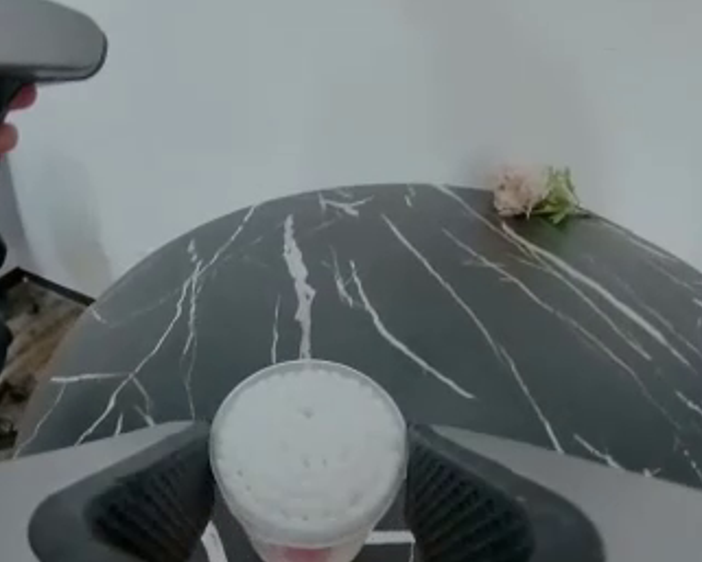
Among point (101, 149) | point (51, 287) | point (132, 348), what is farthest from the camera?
point (51, 287)

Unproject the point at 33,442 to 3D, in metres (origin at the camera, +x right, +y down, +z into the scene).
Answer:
(-0.225, 0.123, 0.165)

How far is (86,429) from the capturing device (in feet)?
0.605

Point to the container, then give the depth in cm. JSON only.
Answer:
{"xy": [307, 464], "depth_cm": 8.2}

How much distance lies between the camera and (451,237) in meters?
0.458

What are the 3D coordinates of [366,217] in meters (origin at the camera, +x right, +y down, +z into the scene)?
(0.024, -0.097, 0.504)

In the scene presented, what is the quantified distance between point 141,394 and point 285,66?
2.155ft

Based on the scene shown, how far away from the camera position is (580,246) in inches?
17.76

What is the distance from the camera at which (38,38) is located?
0.242ft

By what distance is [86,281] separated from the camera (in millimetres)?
1279

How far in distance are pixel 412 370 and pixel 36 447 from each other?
11.38 inches

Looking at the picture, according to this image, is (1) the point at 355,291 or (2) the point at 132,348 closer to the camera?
(2) the point at 132,348

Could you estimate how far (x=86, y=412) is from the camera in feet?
0.643

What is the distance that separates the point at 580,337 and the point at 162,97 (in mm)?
966

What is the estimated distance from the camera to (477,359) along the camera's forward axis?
269mm

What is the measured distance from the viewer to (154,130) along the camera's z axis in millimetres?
757

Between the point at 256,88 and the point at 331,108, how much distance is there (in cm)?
17.8

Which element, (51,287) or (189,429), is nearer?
(189,429)
